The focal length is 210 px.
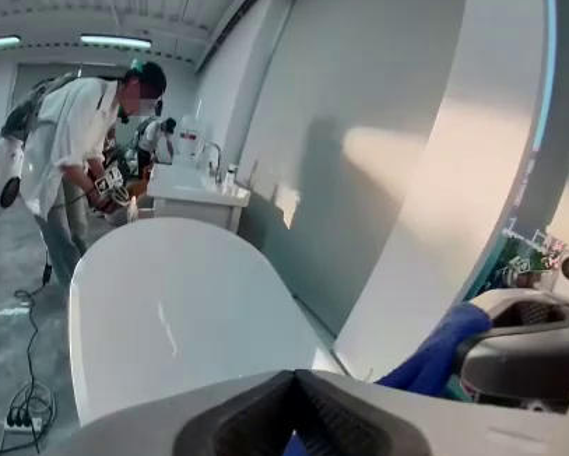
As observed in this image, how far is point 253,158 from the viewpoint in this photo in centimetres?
149.3

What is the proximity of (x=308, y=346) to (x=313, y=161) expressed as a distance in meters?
0.767

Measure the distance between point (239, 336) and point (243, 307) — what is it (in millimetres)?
116

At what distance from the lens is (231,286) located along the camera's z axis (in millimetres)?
807

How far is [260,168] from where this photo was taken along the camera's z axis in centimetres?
138.1

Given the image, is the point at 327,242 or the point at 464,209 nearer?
the point at 464,209

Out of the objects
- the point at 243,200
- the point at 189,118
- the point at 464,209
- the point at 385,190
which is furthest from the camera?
the point at 189,118

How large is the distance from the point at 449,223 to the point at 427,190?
79 millimetres

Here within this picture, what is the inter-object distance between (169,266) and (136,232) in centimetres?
18.4

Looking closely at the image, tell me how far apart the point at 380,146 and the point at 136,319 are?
988 millimetres

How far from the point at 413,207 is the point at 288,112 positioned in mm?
1042

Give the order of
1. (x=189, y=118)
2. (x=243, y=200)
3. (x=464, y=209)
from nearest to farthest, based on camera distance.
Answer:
1. (x=464, y=209)
2. (x=243, y=200)
3. (x=189, y=118)

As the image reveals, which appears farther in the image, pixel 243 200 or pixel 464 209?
pixel 243 200

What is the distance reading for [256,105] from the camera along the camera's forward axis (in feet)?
5.268

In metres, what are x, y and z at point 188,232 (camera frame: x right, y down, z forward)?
(-0.399, 0.011, 0.844)

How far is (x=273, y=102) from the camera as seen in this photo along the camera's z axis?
1374mm

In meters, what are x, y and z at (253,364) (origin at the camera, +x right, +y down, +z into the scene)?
(-0.112, 0.466, 0.626)

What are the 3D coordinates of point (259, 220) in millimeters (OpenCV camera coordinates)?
(-154, -49, 1307)

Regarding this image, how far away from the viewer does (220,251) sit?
84.8 cm

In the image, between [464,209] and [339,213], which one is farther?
[339,213]

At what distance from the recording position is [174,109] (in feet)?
12.509

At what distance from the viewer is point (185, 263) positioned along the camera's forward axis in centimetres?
78.4

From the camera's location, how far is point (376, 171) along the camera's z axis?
0.671 metres
